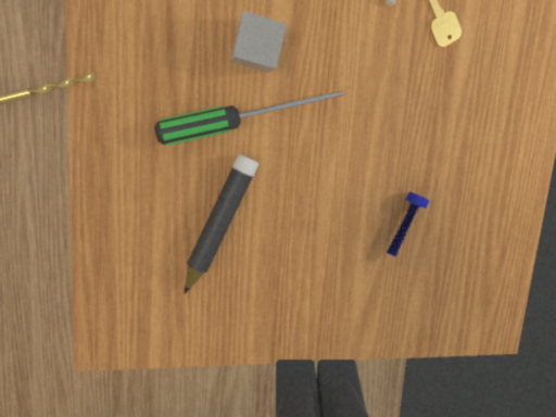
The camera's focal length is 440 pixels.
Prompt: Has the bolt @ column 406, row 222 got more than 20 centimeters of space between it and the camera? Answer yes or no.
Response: Yes.

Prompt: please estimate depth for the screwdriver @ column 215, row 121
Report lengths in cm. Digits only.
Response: 31.9

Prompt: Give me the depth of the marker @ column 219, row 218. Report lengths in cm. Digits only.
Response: 33.5

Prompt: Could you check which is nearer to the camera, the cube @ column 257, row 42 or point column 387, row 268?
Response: cube @ column 257, row 42

